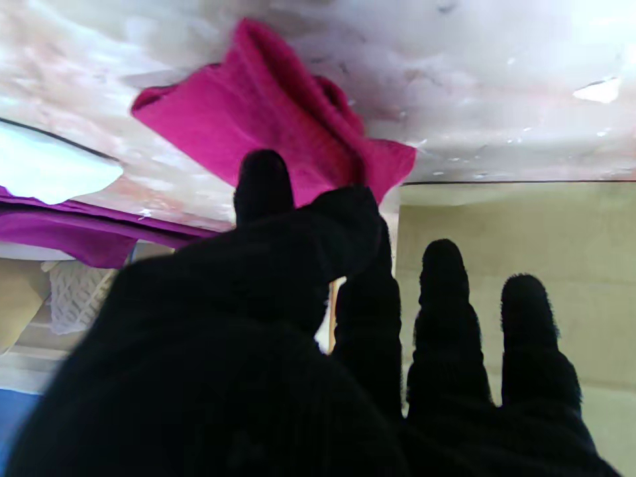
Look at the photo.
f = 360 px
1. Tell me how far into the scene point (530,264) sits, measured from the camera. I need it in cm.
19.0 cm
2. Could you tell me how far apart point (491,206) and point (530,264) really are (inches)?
1.5 in
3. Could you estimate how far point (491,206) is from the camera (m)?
0.201 m
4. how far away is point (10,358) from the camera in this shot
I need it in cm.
80.2 cm
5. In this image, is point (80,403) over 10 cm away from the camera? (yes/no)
no
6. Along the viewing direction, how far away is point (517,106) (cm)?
11.7 cm
